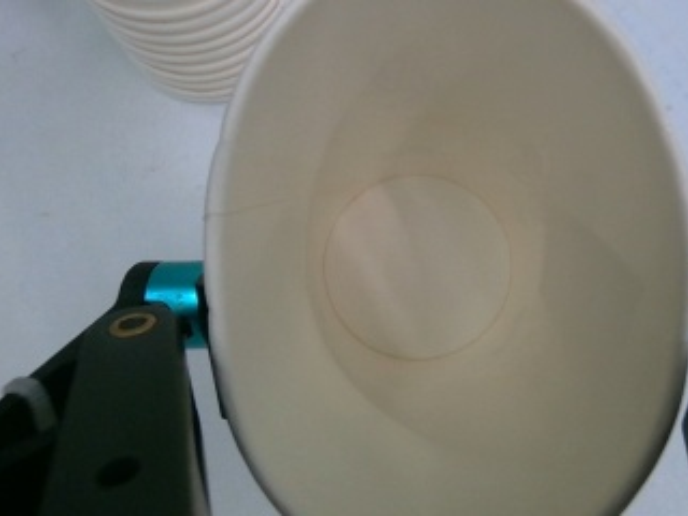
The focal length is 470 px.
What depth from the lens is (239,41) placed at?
0.169 metres

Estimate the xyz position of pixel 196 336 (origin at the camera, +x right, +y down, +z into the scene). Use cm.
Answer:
(-2.4, 1.3, 7.9)

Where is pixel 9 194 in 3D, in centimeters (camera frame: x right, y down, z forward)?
(-12.8, -2.4, 19.0)

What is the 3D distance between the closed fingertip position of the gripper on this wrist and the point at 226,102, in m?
0.129

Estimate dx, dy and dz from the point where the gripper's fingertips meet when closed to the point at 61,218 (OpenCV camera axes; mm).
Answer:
(-126, -24, 75)

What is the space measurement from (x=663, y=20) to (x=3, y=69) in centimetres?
28.2

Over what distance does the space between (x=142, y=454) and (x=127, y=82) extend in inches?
7.49

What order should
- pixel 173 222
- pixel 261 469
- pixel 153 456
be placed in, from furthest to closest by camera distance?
pixel 173 222, pixel 261 469, pixel 153 456

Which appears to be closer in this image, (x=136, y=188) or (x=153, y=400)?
(x=153, y=400)

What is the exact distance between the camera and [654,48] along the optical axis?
0.623 feet

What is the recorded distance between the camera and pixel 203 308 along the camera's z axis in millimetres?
80

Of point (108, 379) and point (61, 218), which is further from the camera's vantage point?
point (61, 218)

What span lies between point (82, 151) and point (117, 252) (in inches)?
1.80

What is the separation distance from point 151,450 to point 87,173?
0.561 feet

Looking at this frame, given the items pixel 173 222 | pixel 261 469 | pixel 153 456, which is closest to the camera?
pixel 153 456

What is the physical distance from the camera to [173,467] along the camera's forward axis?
4.7cm

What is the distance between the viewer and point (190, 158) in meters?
0.190

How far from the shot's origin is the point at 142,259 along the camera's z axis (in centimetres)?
18.0

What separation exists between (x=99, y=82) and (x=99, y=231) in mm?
65

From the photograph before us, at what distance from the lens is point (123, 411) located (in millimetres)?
54

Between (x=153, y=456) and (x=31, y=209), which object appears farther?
(x=31, y=209)

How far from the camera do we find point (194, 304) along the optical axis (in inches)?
3.13

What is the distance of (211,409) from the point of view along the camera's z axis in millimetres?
166

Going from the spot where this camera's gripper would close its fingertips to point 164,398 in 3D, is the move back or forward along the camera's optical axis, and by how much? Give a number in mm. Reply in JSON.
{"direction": "back", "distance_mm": 55}

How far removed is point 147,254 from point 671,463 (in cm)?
20.1

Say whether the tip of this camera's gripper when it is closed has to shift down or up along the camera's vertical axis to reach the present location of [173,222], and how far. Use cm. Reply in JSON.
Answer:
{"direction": "up", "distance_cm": 2.2}

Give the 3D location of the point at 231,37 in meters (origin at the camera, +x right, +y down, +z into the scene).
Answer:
(-0.039, -0.077, 0.167)
